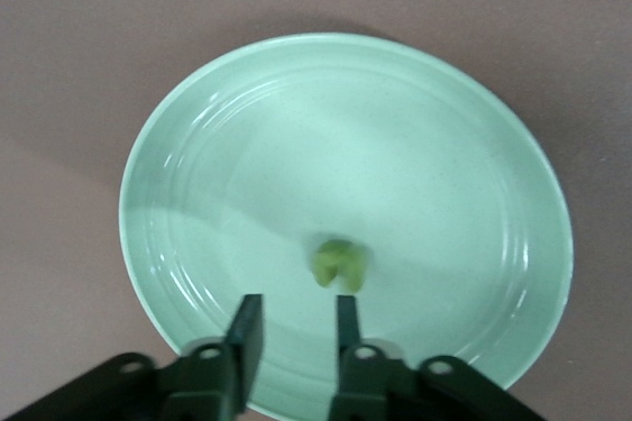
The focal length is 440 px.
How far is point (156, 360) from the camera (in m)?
0.270
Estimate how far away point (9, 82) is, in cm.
21.8
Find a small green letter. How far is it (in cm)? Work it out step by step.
Position in the image: (339, 263)
Edge pixels: (310, 256), (366, 272)
Size in the image = sqrt((366 - 310)^2 + (272 - 256)^2) = 58 px
Real size: about 2.8 cm
Distance from the camera = focal length * real size / size in the image = 440 * 2.8 / 58 = 21.2 cm
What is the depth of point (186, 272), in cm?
22.6
